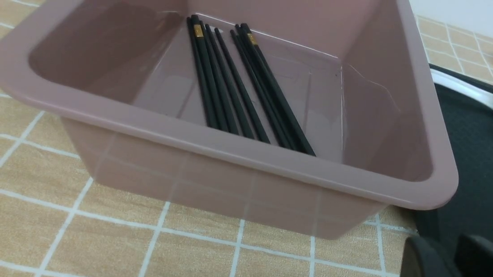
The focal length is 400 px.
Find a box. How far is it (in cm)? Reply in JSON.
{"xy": [251, 156], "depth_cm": 17.5}
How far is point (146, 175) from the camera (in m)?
0.223
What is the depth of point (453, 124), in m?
0.410
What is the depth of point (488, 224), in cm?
32.4
